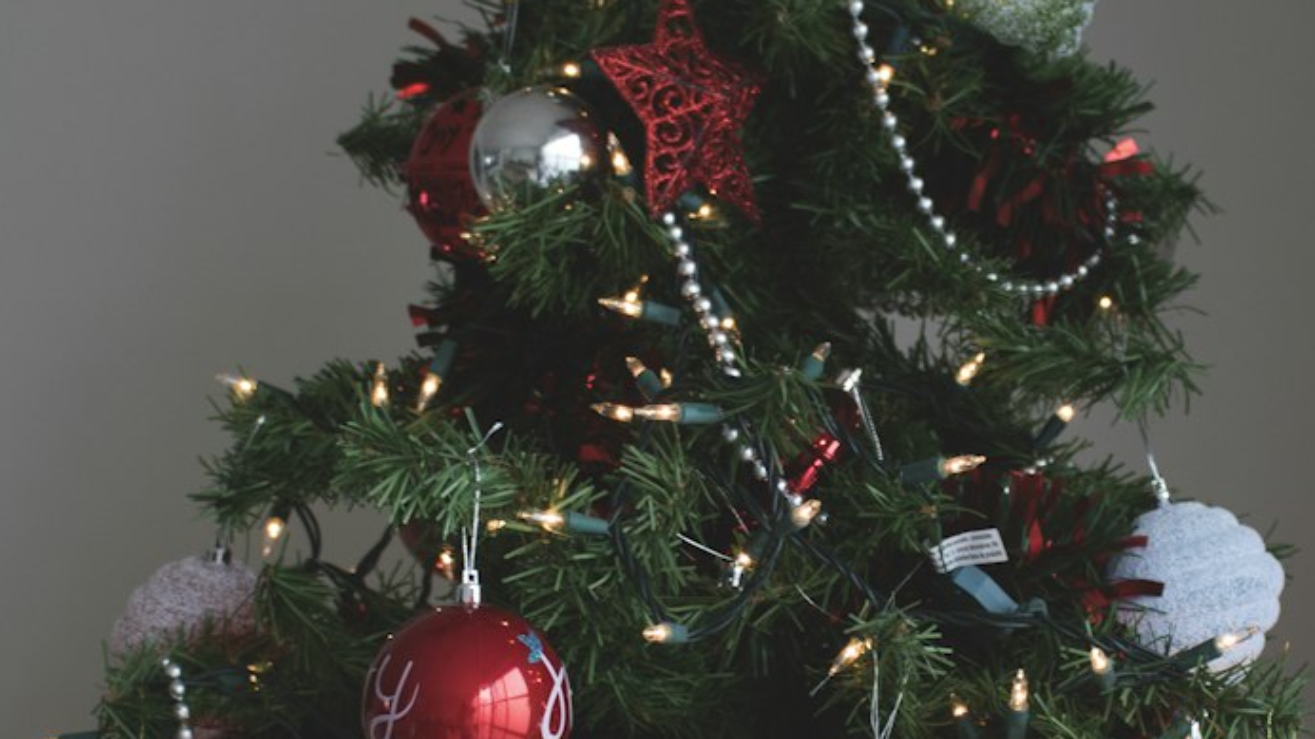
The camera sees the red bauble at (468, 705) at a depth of 1105 millimeters.
